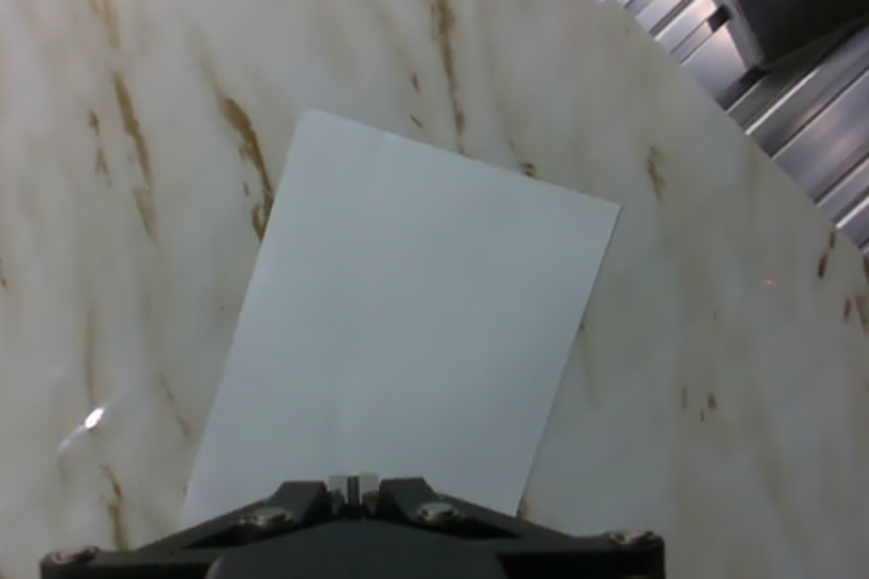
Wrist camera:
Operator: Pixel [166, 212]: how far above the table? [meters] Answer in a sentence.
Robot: It's 0.000m up.
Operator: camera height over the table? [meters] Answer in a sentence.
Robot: The camera is at 0.558m.
